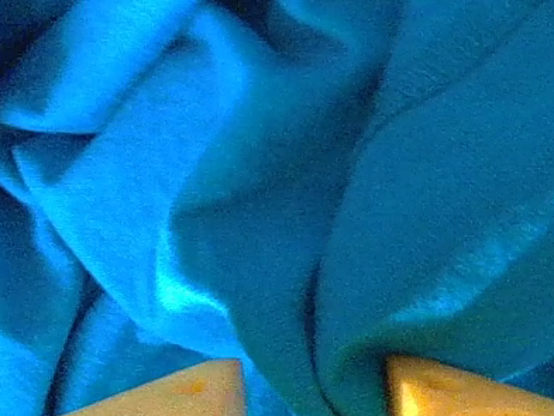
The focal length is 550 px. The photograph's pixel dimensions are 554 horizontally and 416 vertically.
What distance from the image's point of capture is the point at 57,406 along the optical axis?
0.131 m

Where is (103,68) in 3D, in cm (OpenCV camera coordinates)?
(-3.2, -2.6, 10.2)

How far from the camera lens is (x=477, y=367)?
0.274ft

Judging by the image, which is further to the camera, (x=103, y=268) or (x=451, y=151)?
(x=103, y=268)

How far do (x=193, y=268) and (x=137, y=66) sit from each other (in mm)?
39

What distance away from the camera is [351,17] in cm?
8.9

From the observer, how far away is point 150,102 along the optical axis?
105 millimetres

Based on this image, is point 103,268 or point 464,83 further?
point 103,268

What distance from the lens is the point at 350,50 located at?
89 mm

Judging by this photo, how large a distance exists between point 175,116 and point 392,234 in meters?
0.047

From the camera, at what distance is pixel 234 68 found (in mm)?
93

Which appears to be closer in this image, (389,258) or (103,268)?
(389,258)

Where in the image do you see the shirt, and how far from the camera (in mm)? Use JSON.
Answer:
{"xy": [488, 117], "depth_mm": 80}

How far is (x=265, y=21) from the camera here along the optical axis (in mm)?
99

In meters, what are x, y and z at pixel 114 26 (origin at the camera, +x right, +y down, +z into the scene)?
(-0.029, -0.032, 0.098)

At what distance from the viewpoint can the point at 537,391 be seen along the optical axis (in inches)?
3.55

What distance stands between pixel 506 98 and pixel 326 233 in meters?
0.036

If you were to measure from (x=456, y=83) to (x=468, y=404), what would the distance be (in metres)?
0.046
